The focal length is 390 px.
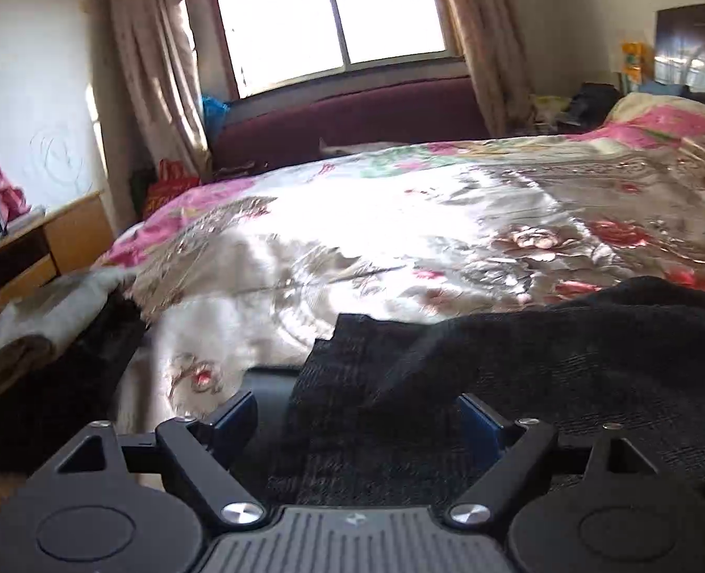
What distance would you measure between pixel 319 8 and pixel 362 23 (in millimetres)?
304

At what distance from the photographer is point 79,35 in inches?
62.02

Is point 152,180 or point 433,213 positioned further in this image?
point 152,180

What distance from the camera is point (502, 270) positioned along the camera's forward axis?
0.352 metres

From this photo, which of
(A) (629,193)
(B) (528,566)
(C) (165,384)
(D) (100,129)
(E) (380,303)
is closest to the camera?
(B) (528,566)

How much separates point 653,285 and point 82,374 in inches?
17.82

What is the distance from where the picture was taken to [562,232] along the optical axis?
0.418 meters

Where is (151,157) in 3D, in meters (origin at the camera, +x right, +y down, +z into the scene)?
(-1.270, -0.834, 2.145)

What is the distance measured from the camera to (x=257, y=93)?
2.195 metres

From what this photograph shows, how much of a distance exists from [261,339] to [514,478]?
10.72 inches

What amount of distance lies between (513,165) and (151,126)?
7.131 feet

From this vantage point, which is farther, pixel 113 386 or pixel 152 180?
pixel 152 180

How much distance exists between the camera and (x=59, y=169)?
1.561 meters

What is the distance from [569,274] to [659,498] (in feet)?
1.032

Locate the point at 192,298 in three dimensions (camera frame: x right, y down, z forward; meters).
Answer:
(-0.183, 0.012, 0.420)

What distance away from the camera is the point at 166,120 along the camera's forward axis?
200.3 centimetres

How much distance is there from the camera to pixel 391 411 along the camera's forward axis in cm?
16.8

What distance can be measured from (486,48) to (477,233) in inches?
79.73

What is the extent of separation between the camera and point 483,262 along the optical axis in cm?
37.7

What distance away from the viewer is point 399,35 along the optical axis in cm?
211.1

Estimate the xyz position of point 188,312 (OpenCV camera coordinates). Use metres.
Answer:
(-0.175, 0.027, 0.388)

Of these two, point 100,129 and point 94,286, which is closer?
point 94,286

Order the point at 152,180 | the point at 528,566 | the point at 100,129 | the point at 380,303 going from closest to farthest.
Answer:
1. the point at 528,566
2. the point at 380,303
3. the point at 100,129
4. the point at 152,180
